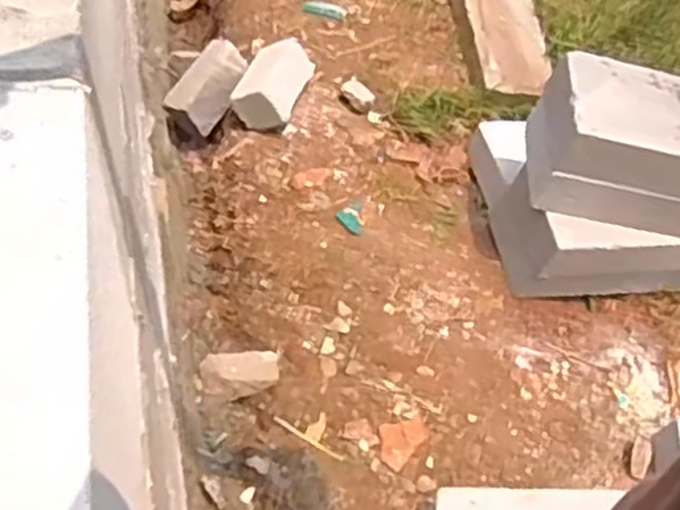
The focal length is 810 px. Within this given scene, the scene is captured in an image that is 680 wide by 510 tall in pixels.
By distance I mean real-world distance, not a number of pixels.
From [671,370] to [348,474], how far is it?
66.8 cm

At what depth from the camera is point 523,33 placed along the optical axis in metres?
1.95

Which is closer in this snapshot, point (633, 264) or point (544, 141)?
point (544, 141)

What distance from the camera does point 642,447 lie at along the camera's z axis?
4.592 ft

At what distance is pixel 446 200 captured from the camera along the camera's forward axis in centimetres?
167.6

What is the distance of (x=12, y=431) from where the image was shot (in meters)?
0.28

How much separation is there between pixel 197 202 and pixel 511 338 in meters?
0.72

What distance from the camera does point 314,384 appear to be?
56.15 inches

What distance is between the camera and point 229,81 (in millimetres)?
1728

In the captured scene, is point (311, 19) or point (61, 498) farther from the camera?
point (311, 19)

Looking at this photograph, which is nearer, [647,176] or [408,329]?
[647,176]

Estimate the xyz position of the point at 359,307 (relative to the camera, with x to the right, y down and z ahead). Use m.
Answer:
(0.035, 0.097, 1.484)

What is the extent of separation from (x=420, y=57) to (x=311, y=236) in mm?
645

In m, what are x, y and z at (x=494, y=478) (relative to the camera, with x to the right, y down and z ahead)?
(0.264, 0.382, 1.369)

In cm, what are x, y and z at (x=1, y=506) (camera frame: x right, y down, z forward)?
(-10.6, 7.9, 25.9)

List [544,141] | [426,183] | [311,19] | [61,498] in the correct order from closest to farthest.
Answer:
[61,498]
[544,141]
[426,183]
[311,19]

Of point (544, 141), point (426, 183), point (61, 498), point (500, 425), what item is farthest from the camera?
point (426, 183)

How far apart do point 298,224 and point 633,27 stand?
104.5cm

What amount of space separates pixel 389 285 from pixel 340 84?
56.2 centimetres

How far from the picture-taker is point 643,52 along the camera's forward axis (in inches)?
77.01

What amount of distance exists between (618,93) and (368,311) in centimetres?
57.7

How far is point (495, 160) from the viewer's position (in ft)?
5.34

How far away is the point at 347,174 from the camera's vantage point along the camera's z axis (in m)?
1.67
